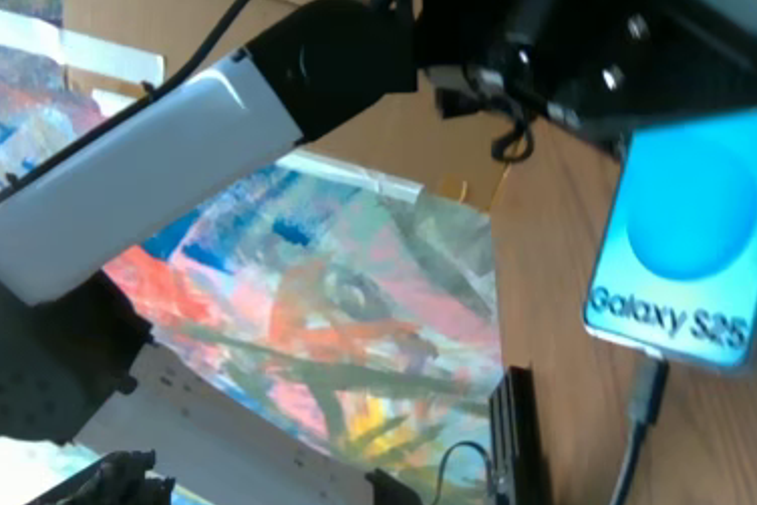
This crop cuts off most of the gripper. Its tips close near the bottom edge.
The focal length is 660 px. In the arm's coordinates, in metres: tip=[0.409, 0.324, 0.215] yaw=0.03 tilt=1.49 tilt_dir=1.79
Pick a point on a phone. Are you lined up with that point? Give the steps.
Phone: pixel (707, 192)
Spot straight below the gripper: right of the picture
Gap right in the picture: about 0.003 m
Gap up in the picture: about 0.134 m
Picture right, in the arm's axes = (cos(yaw), sin(yaw)) = (cos(0.03), sin(0.03)) = (1.000, 0.030)
Picture up, in the arm's axes = (-sin(yaw), cos(yaw)) = (-0.030, 1.000)
Move = gap right * picture right + gap up * picture up = 0.003 * (1.000, 0.030) + 0.134 * (-0.030, 1.000) = (-0.001, 0.134) m
Target = tip + move = (0.409, 0.324) + (-0.001, 0.134) = (0.408, 0.458) m
Length of the move = sqrt((-0.001)^2 + 0.134^2) = 0.134 m
Lined up (within 0.02 m)? 0.134 >= 0.02, so no
